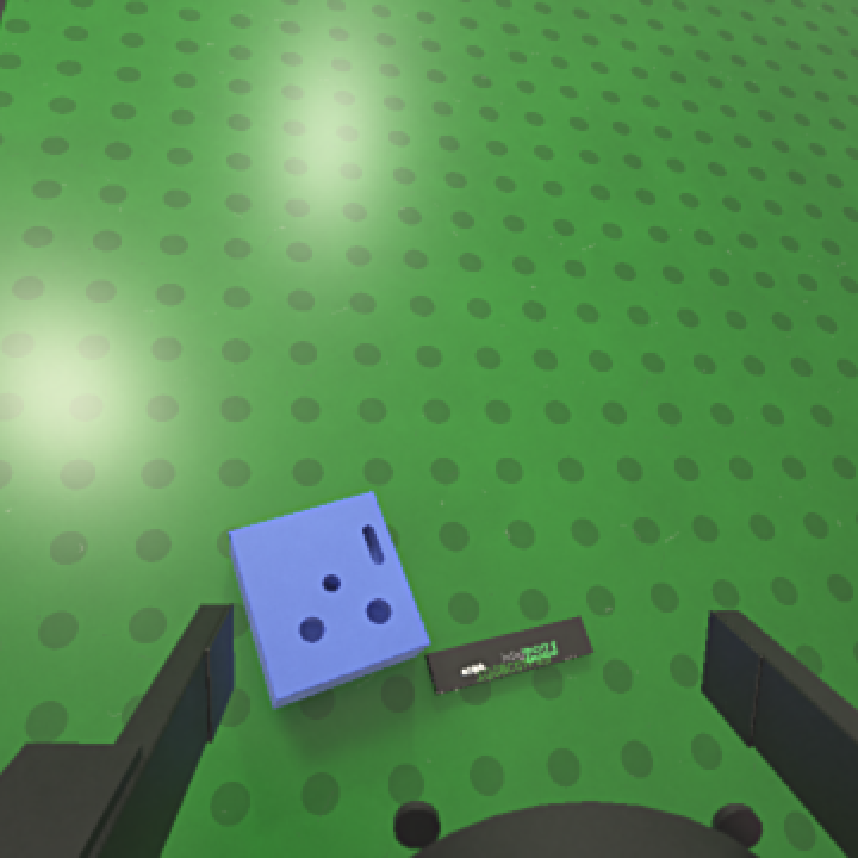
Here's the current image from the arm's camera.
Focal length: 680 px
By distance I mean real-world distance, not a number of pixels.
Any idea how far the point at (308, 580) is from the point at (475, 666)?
78 millimeters.
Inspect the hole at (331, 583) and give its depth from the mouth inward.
11 millimeters.
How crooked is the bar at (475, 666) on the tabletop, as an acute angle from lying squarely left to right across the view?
16 deg.
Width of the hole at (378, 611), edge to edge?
10 millimeters.
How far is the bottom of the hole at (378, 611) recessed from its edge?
9 millimeters.
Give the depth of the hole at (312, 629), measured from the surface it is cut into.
9 millimeters.
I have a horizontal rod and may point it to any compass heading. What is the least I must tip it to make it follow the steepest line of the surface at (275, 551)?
0 deg.
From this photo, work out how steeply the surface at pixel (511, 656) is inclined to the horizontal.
0 deg.
